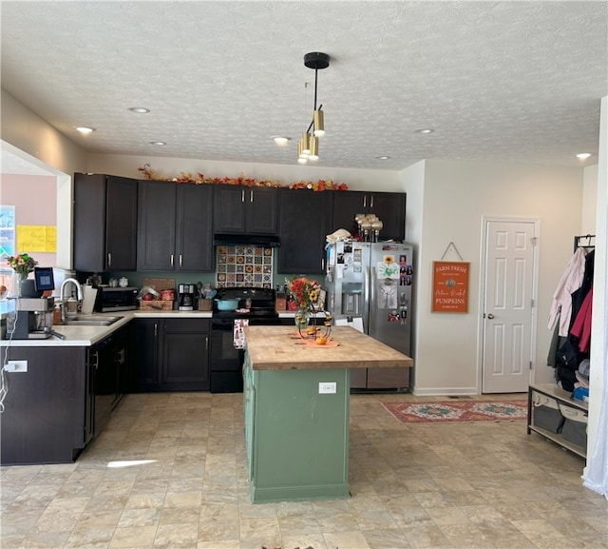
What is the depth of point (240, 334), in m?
5.38
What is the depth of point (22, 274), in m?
3.54
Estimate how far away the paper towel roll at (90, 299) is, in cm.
498.4
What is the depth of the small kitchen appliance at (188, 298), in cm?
571.5
